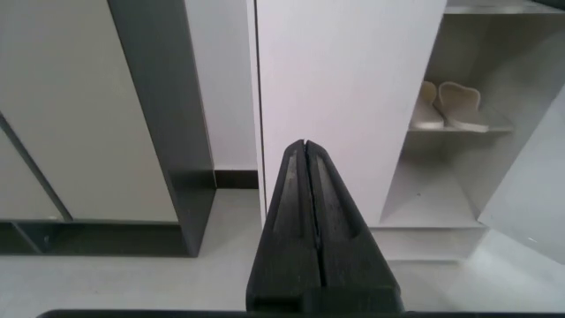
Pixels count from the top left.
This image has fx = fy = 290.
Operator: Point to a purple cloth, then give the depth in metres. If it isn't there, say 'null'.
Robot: null
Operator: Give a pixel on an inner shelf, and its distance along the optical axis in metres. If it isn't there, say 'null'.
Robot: (x=459, y=129), 0.588 m
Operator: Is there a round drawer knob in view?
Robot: nope
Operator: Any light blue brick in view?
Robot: nope
